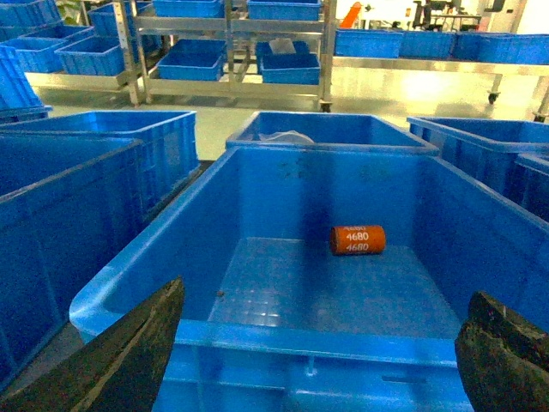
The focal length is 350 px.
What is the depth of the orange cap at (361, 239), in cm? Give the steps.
Physical span ≈ 8.6 cm
Opposite edges: (330, 241), (385, 239)
Span in the image = sqrt((385 - 330)^2 + (241 - 239)^2) = 55 px
Distance = focal length * physical span / span in the image = 350 * 8.6 / 55 = 54.7 cm
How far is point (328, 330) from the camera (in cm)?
39.7
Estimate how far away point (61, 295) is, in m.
0.38
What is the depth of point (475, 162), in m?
0.63
